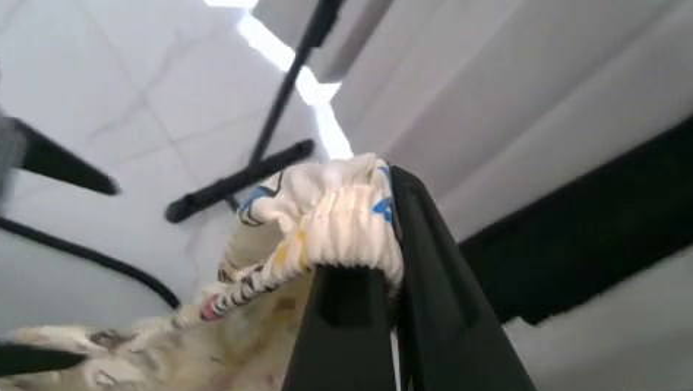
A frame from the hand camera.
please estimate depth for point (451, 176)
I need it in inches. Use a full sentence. The distance between the lens and point (451, 176) is 40.3 in.
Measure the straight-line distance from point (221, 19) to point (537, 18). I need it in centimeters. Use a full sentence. A straight line from point (221, 19) to point (537, 18) would be 83.4 cm long.
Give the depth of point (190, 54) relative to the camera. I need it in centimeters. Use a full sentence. The distance between the lens and point (190, 54) is 116.4 cm.
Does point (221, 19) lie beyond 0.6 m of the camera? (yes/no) yes
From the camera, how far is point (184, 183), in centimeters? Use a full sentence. Looking through the camera, point (184, 183) is about 101.0 cm away.
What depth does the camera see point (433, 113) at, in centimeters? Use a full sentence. Point (433, 113) appears at a camera distance of 97.7 cm.
